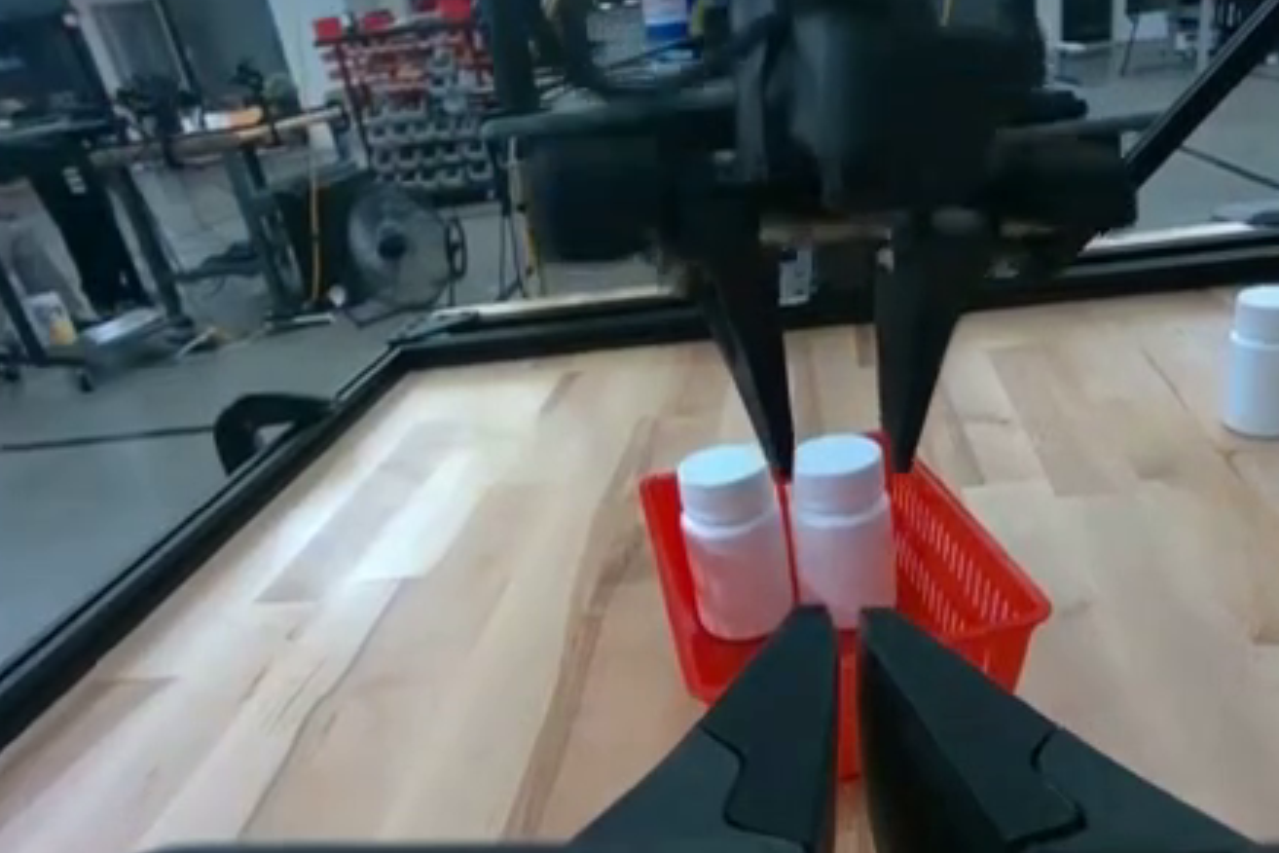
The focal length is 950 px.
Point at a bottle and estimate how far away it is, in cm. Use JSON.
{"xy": [839, 500], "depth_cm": 36.0}
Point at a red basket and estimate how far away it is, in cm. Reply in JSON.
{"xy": [1000, 606], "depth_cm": 31.8}
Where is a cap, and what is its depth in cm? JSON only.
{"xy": [1271, 308], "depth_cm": 47.3}
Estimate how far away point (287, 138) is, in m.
3.51
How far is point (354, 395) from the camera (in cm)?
69.3
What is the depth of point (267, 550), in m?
0.53
